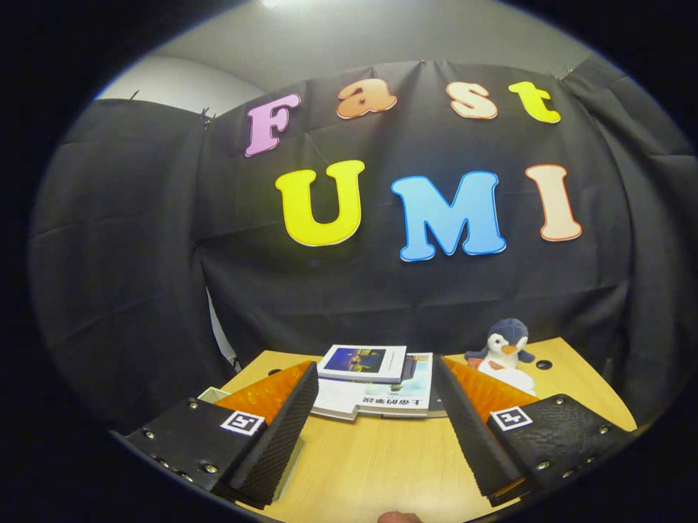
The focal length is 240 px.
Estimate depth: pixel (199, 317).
About 0.896 m from the camera.
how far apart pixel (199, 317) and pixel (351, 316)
My estimate is 0.694 m.
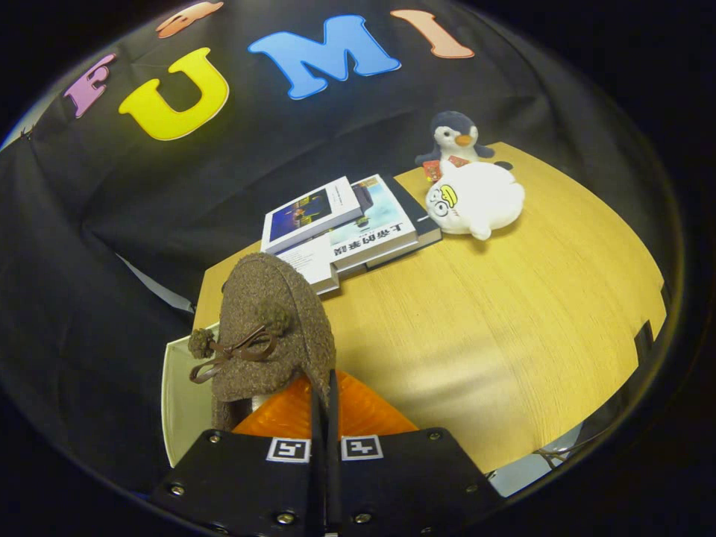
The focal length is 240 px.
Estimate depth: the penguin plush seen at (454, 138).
About 0.399 m from the camera.
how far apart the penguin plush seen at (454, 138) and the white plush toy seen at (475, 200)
My estimate is 0.164 m.
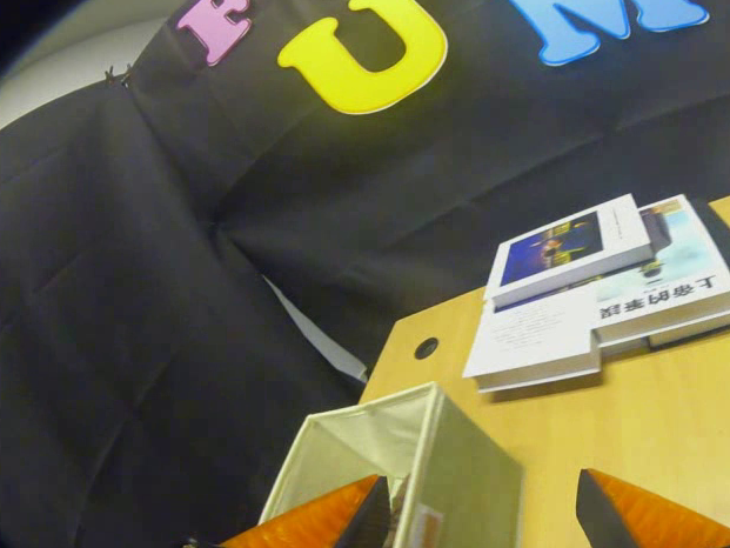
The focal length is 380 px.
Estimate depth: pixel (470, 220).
About 0.743 m from the camera.
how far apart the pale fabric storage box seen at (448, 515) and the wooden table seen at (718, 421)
My estimate is 0.258 m.
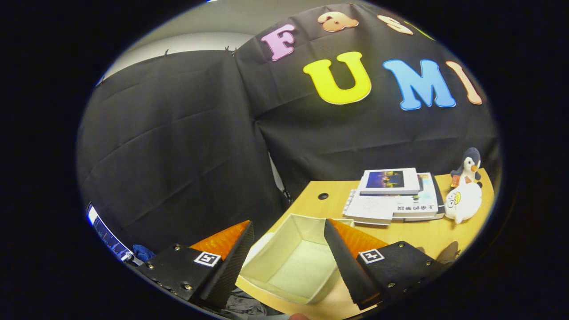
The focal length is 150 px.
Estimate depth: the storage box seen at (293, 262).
About 0.358 m from the camera.
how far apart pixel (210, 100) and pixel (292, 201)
My estimate is 1.031 m.
